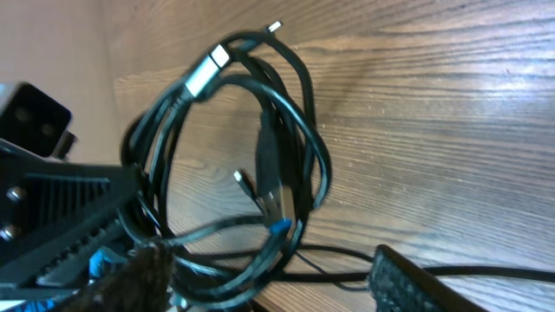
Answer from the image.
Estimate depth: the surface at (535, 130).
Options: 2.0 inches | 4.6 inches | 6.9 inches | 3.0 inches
6.9 inches
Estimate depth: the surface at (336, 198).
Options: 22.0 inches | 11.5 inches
11.5 inches
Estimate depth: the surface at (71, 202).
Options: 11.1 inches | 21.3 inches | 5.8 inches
5.8 inches
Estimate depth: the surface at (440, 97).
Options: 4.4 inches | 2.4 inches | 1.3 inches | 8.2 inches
8.2 inches
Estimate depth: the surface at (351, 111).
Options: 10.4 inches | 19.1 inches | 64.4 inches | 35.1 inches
10.4 inches
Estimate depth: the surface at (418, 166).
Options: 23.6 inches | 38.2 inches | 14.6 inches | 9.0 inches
9.0 inches
